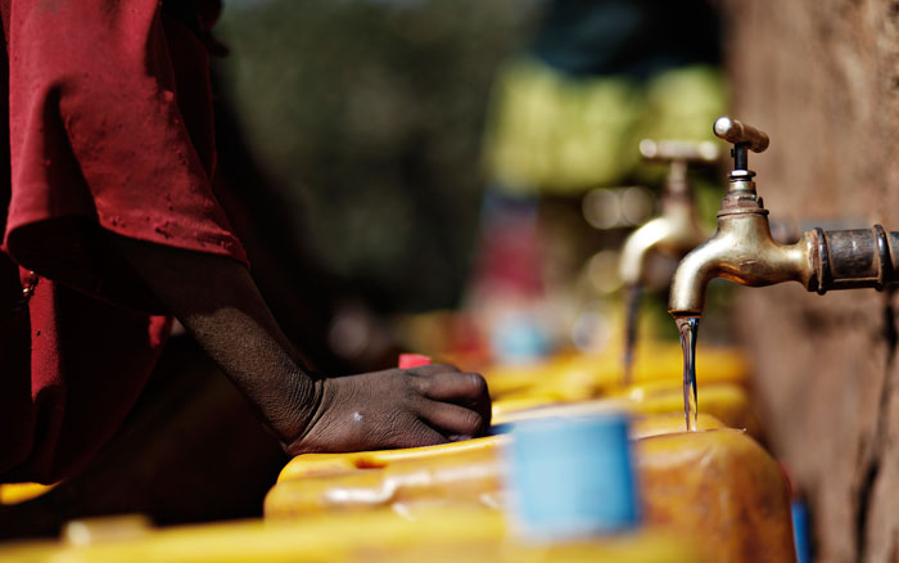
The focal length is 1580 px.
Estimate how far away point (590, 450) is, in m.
0.714
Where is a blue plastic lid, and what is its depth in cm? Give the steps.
Pixel: (573, 477)
Endpoints: (511, 486), (632, 469)
Apparent span = √((632 - 511)² + (486 - 469)²) = 122 px
True span ≈ 5.5 cm
Distance = focal length × true span / apparent span = 1580 × 5.5 / 122 = 71.2 cm
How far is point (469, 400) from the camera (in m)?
0.958
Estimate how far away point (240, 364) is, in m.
0.918
